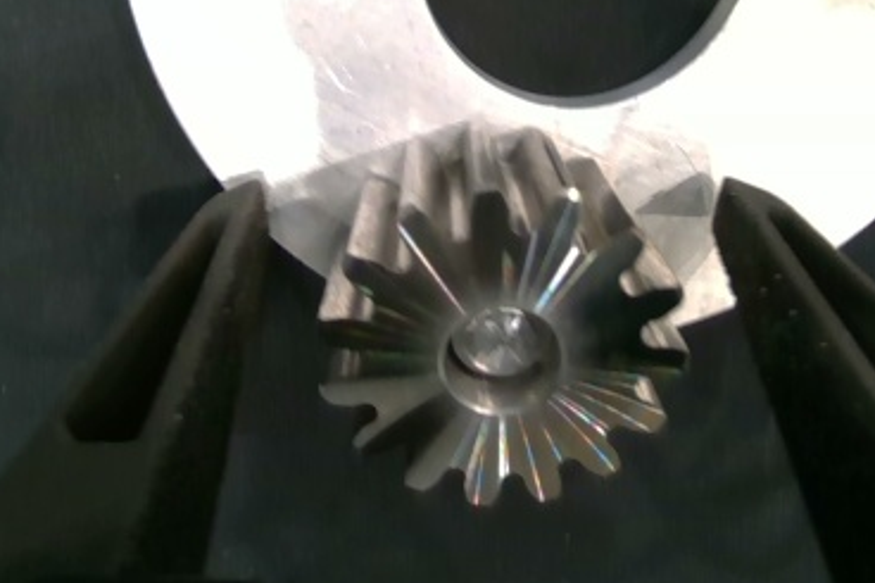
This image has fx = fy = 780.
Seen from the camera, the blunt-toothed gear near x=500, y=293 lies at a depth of 101mm.
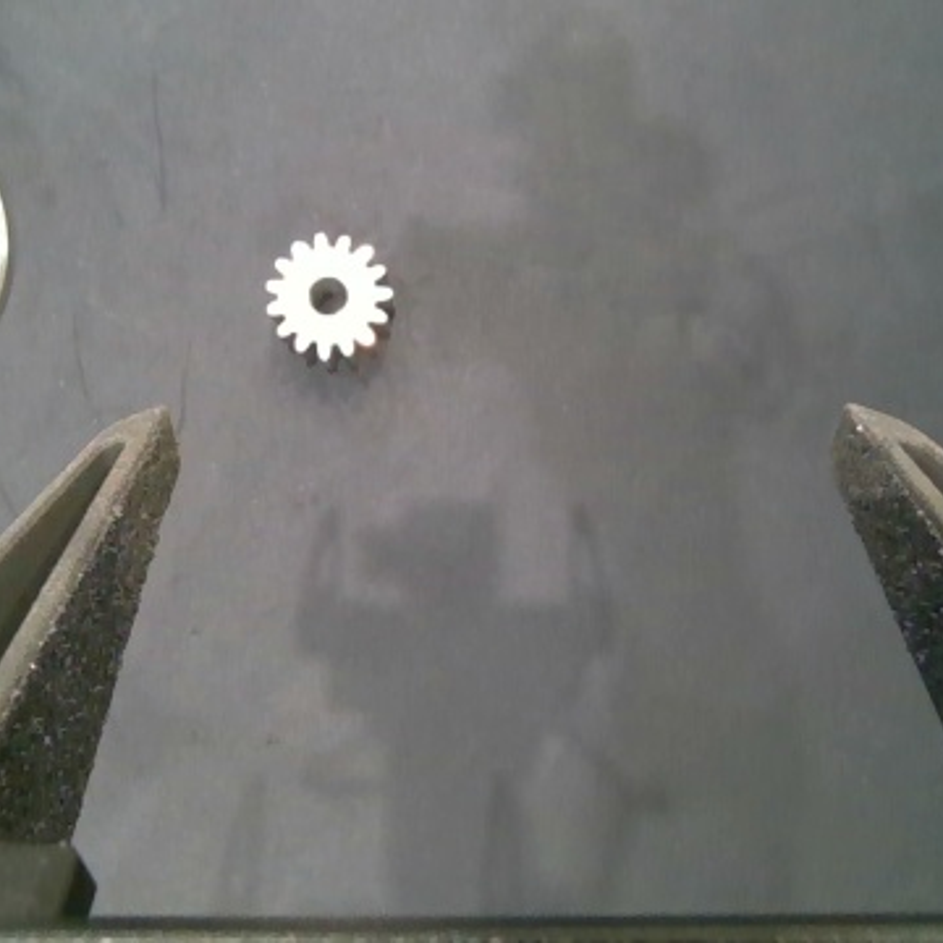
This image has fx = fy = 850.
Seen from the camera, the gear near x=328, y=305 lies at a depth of 352mm.
